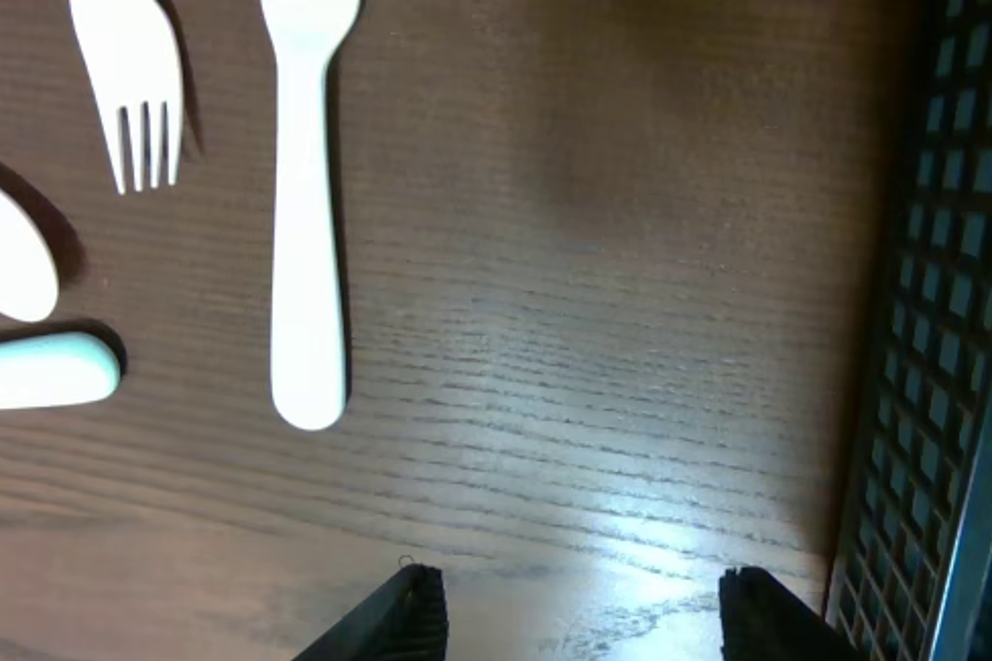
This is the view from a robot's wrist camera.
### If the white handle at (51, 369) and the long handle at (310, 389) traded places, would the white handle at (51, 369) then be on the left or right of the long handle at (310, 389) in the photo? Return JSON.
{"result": "right"}

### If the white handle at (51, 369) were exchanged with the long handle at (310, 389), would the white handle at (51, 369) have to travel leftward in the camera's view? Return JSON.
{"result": "no"}

